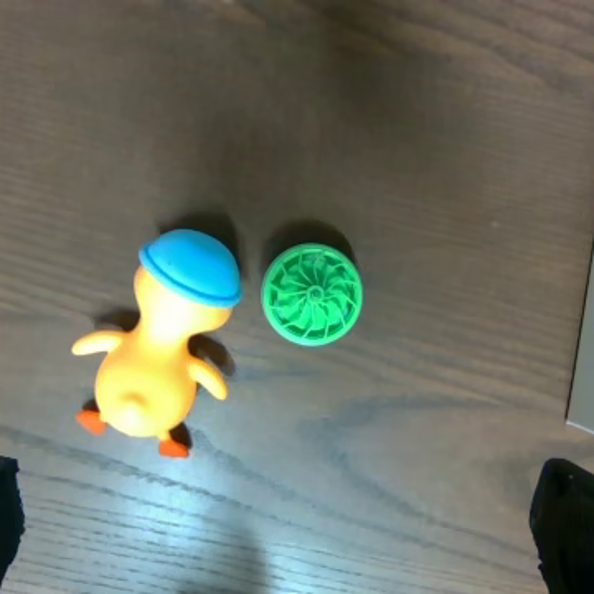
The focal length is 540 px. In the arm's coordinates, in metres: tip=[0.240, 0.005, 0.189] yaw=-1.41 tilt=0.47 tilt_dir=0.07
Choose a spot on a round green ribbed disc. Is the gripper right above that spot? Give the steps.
Round green ribbed disc: pixel (311, 282)
Going straight down, the gripper lands at: (249, 365)
Gap right in the image ≈ 0.029 m
Gap up in the image ≈ 0.044 m
Image right, in the arm's axes = (cos(yaw), sin(yaw)) = (cos(-1.41), sin(-1.41)) = (0.160, -0.987)
Image up, in the arm's axes = (-sin(yaw), cos(yaw)) = (0.987, 0.160)
Move = gap right × image right + gap up × image up = 0.029 × (0.160, -0.987) + 0.044 × (0.987, 0.160) = (0.048, -0.022) m
Goal = tip + move = (0.240, 0.005) + (0.048, -0.022) = (0.288, -0.017) m
Distance to move = √(0.048² + (-0.022)²) = 0.053 m
Lined up (within 0.02 m)? 0.053 ≥ 0.02, so no
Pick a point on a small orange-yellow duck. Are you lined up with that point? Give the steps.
Small orange-yellow duck: pixel (187, 278)
Going straight down, the gripper lands at: (249, 365)
Gap right in the image ≈ -0.030 m
Gap up in the image ≈ 0.044 m
Image right, in the arm's axes = (cos(yaw), sin(yaw)) = (cos(-1.41), sin(-1.41)) = (0.160, -0.987)
Image up, in the arm's axes = (-sin(yaw), cos(yaw)) = (0.987, 0.160)
Move = gap right × image right + gap up × image up = -0.030 × (0.160, -0.987) + 0.044 × (0.987, 0.160) = (0.039, 0.037) m
Goal = tip + move = (0.240, 0.005) + (0.039, 0.037) = (0.279, 0.042) m
Distance to move = √(0.039² + 0.037²) = 0.054 m
Lined up (within 0.02 m)? 0.054 ≥ 0.02, so no
